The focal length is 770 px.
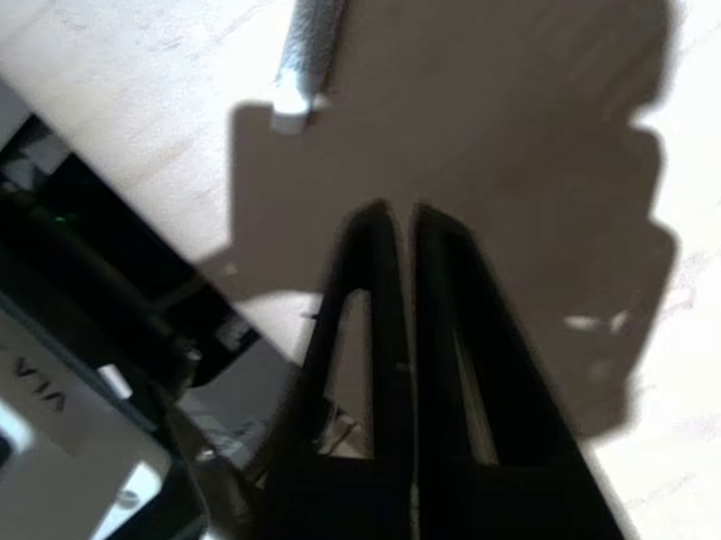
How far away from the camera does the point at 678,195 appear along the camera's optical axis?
0.220m

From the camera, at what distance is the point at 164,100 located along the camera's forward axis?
222mm

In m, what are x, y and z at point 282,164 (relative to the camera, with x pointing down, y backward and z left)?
(-0.031, -0.227, 0.023)

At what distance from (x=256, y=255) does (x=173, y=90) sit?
0.181 ft

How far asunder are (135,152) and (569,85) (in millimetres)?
127

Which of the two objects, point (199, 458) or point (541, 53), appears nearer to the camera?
point (541, 53)

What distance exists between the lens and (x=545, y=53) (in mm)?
208

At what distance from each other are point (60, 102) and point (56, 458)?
0.637 ft

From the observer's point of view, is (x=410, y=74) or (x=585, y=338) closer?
(x=410, y=74)

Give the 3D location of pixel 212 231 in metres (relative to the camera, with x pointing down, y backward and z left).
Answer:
(-0.012, -0.238, 0.046)

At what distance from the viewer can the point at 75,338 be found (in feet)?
1.371

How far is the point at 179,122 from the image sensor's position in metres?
0.224

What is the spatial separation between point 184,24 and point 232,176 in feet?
0.148

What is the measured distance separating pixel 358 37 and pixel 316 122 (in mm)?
27

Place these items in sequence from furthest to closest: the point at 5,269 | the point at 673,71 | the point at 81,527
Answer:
1. the point at 5,269
2. the point at 81,527
3. the point at 673,71

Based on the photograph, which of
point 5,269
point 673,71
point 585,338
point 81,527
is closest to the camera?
point 673,71

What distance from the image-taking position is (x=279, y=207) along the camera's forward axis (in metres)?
0.232

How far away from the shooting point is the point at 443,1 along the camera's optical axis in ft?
0.670

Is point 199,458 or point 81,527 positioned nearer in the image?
point 81,527

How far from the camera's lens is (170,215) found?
9.38 inches

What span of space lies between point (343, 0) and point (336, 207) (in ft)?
0.193

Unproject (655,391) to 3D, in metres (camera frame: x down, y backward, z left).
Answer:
(0.038, -0.245, -0.092)

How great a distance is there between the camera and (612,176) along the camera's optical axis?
219 millimetres
